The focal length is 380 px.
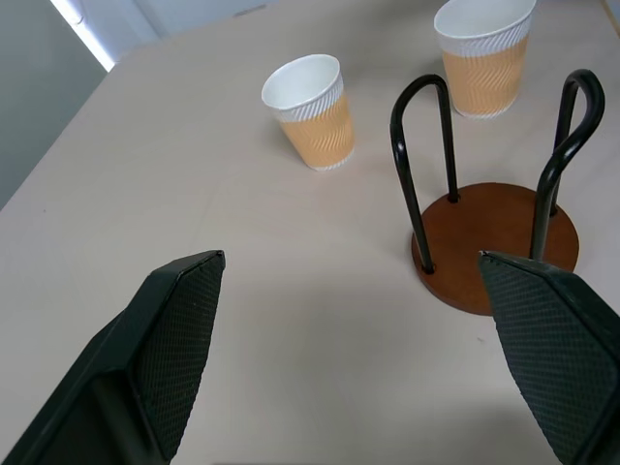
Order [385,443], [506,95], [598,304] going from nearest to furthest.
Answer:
1. [598,304]
2. [385,443]
3. [506,95]

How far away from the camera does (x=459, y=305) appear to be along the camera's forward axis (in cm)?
24.8

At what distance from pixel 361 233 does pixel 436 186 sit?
0.073m

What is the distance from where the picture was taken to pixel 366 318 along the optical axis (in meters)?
0.272

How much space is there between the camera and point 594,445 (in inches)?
2.49

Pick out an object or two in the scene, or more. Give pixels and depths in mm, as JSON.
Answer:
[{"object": "holder", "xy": [495, 242], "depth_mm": 261}]

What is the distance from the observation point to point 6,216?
1.846 feet

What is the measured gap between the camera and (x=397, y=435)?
0.734 feet

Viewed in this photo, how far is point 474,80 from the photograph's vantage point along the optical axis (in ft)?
1.018

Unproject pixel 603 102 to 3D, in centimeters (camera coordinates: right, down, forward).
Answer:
(11.8, -5.3, 15.0)

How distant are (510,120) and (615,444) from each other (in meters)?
0.322

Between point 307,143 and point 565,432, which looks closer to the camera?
point 565,432

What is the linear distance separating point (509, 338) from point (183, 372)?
0.243 ft

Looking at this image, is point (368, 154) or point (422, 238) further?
point (368, 154)

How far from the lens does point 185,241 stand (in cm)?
38.6

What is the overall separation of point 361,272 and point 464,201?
0.310 feet

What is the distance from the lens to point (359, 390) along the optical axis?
245 millimetres

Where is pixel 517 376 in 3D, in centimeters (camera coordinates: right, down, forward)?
(4.7, 3.2, 8.6)
